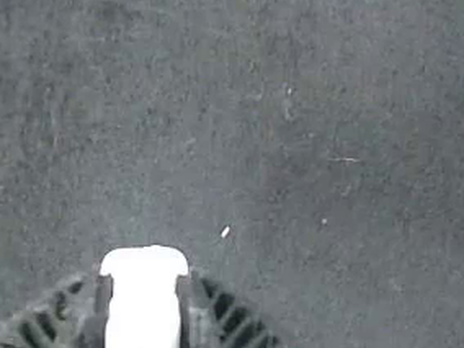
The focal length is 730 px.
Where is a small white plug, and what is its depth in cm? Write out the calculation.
Position in the image: (144, 343)
Endpoints: (104, 330), (181, 329)
Size in the image = sqrt((181 - 104)^2 + (330 - 329)^2) = 77 px
Physical size ≈ 1.3 cm
Distance = focal length * physical size / size in the image = 730 * 1.3 / 77 = 12.3 cm
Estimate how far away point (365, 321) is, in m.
0.18
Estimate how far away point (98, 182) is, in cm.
17.5
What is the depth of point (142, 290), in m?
0.13
